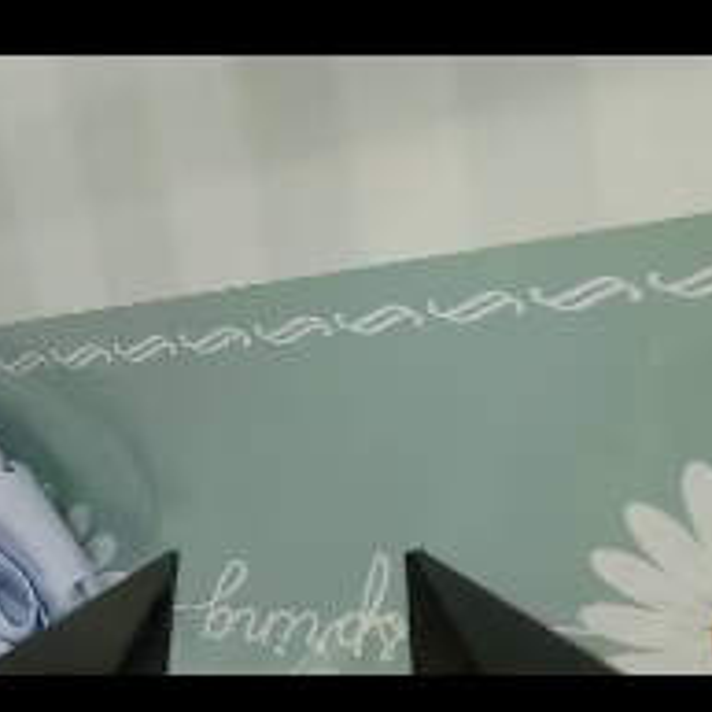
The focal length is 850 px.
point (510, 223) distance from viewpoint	28.1 cm
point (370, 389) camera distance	31.0 cm
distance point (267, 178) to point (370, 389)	8.6 cm
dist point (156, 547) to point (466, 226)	19.4 cm
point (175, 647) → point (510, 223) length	23.5 cm
